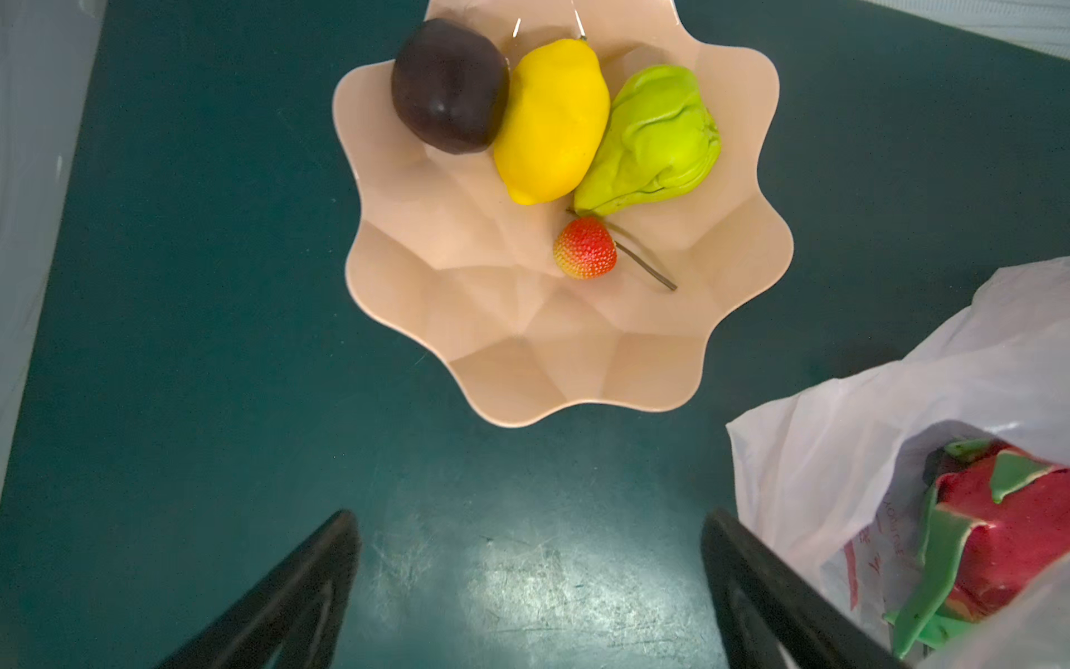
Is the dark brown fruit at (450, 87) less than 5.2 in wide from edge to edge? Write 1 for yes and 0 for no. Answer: 1
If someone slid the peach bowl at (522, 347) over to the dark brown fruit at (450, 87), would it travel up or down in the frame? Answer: up
